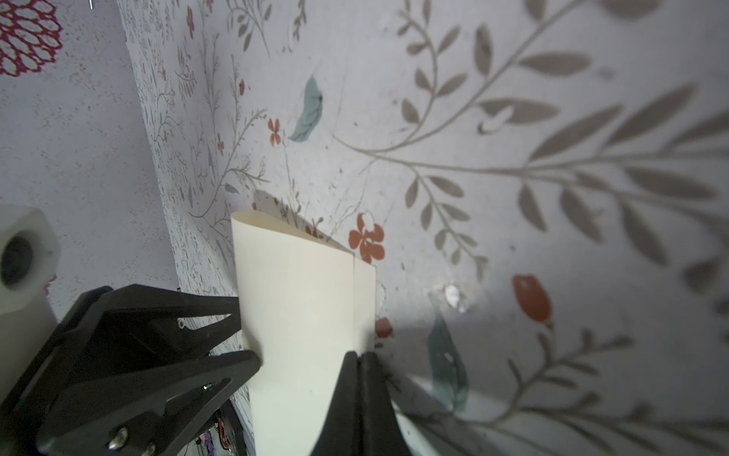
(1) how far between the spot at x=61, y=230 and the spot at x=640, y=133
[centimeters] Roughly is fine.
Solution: 73 cm.
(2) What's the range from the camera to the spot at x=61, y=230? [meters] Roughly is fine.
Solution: 0.46 m.
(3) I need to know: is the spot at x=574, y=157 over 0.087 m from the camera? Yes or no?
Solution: No.
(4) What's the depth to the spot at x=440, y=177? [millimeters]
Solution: 62 mm.
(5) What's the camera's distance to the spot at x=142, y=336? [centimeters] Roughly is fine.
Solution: 16 cm.
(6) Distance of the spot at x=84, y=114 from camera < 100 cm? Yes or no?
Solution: Yes.
